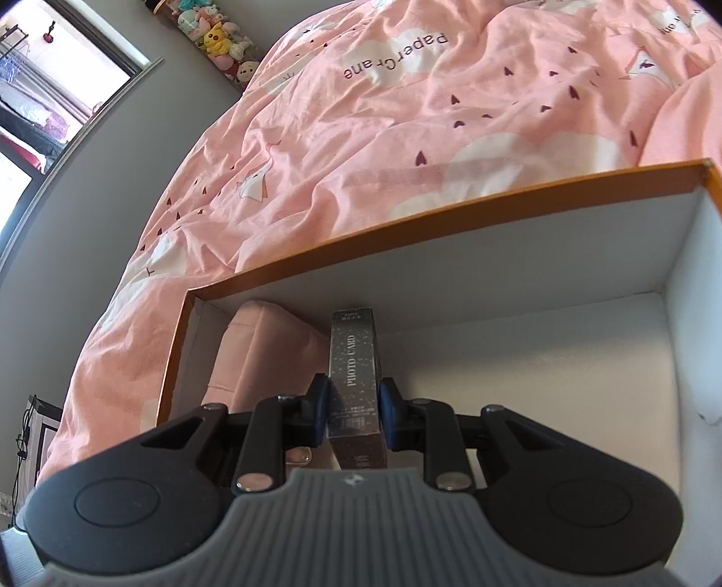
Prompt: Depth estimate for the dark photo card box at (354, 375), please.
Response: About 0.142 m.

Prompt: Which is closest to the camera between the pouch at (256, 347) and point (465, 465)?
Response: I'd say point (465, 465).

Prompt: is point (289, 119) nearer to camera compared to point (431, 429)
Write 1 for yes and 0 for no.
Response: 0

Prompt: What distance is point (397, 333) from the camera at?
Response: Estimated at 0.243 m.

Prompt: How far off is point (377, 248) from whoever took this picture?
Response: Looks like 0.150 m.

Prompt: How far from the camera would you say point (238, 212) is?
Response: I'd estimate 0.411 m.

